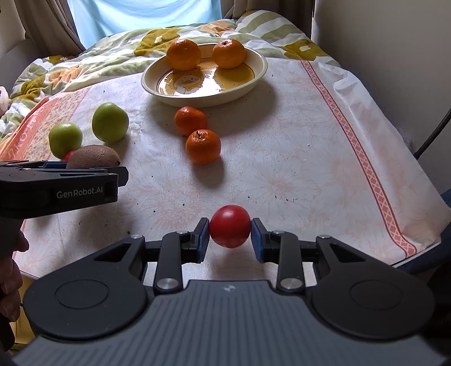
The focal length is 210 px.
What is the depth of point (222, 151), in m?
0.237
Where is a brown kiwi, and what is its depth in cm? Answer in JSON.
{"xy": [88, 156], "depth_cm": 16.3}
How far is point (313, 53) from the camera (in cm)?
70.9
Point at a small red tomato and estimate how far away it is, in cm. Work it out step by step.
Pixel: (230, 223)
Endpoints: (230, 205), (230, 248)
Size in the image = 248 - 205 = 43 px
Actual size ~ 3.0 cm
Distance = focal length * actual size / size in the image = 210 * 3.0 / 43 = 14.7 cm
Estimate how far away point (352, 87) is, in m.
0.276
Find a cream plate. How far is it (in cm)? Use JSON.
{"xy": [207, 85], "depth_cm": 31.0}
